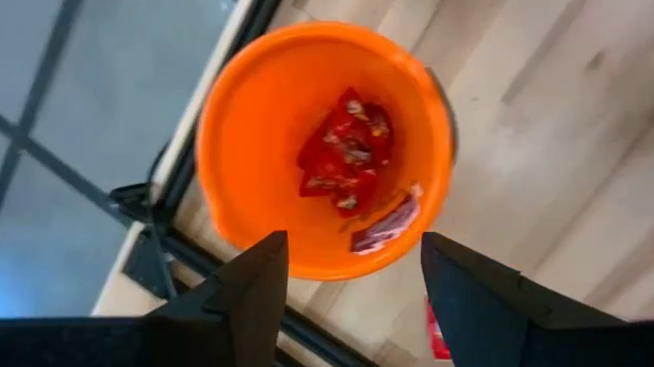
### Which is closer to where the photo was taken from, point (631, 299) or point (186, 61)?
point (631, 299)

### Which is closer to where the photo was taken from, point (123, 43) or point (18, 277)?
point (123, 43)

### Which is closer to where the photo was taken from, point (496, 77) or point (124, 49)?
point (496, 77)

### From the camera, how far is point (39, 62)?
1.38 metres

